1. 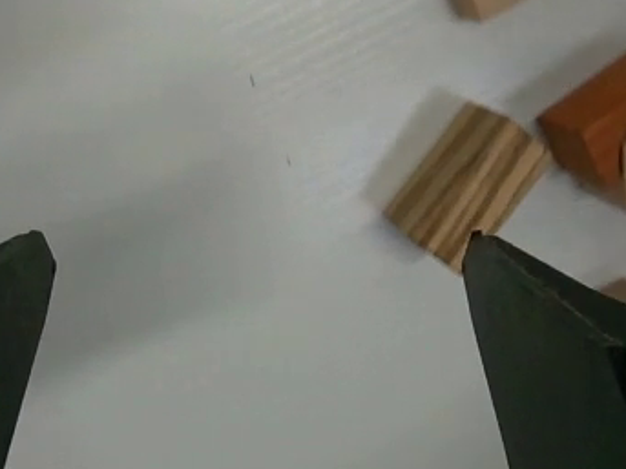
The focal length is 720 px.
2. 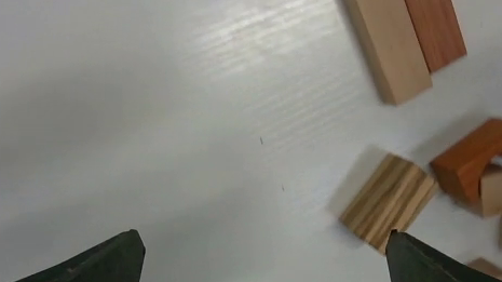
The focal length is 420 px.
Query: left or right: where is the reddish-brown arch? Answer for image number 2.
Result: Right
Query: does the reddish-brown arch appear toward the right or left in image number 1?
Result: Right
